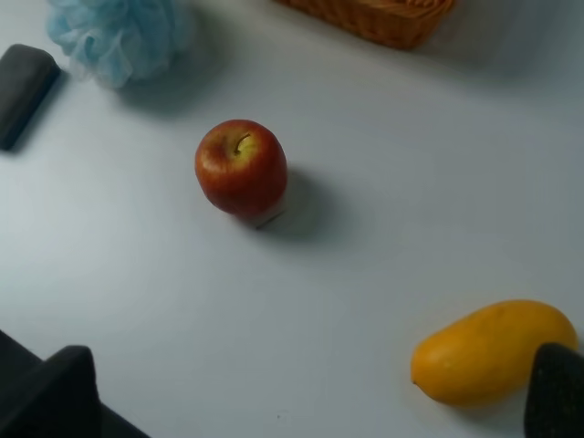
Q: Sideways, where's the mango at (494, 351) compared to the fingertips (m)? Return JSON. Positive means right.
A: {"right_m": 0.136}
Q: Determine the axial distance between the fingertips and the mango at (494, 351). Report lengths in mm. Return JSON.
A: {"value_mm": 204}
